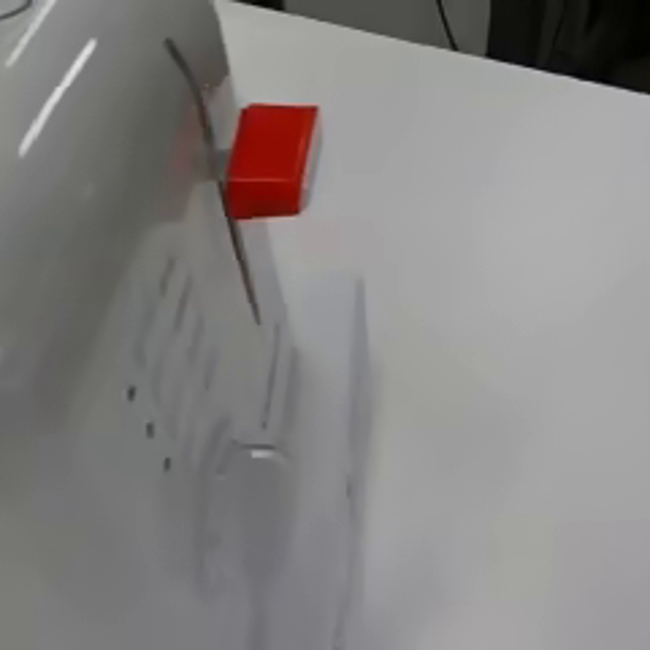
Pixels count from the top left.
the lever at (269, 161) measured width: 2.2 cm.
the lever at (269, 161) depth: 20.5 cm.
